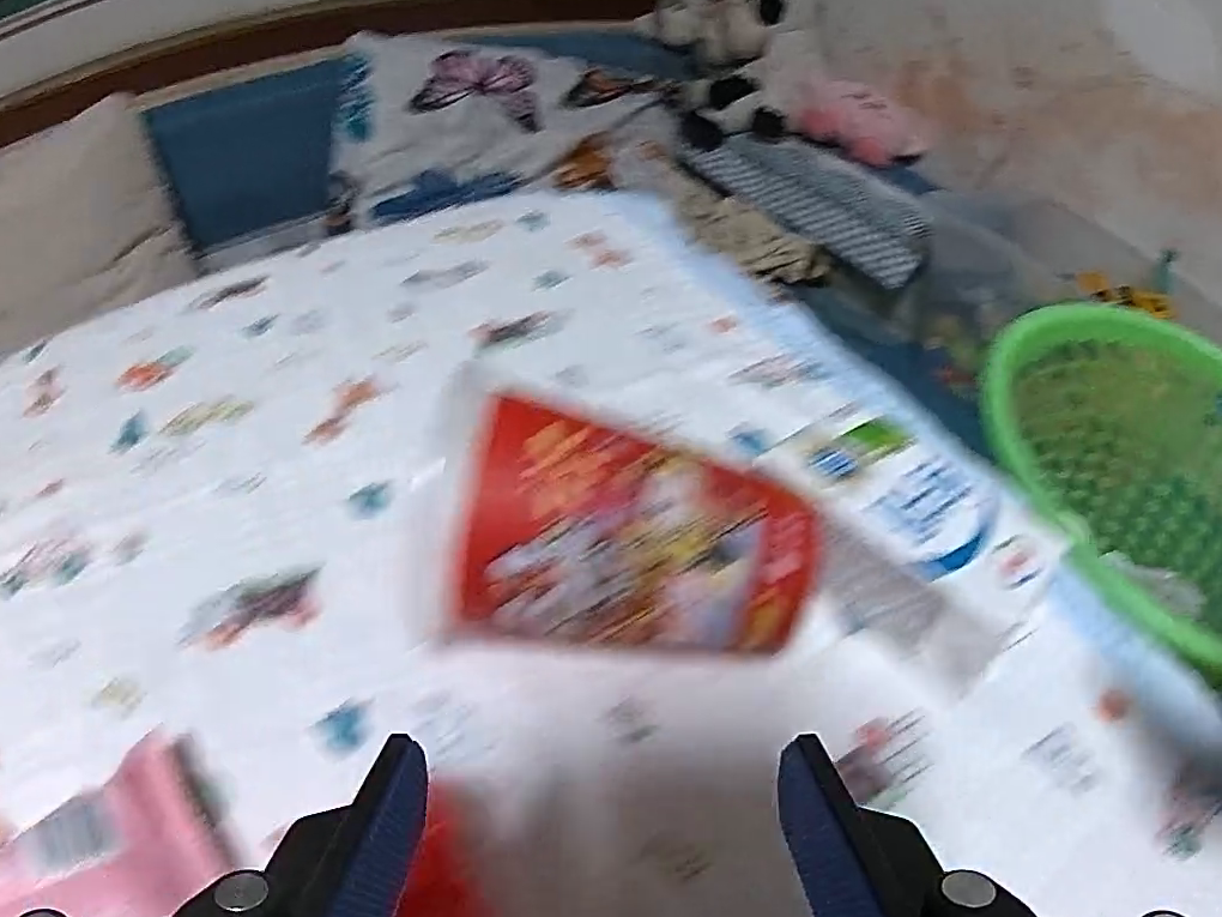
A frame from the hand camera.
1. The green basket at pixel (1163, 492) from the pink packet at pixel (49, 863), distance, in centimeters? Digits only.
64.6
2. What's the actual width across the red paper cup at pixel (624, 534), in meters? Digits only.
0.064
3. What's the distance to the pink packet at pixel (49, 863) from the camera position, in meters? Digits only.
0.150
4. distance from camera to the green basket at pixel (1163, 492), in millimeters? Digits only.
424
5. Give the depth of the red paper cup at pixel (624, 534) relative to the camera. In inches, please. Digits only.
7.9
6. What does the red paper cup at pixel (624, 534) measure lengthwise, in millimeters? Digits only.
103
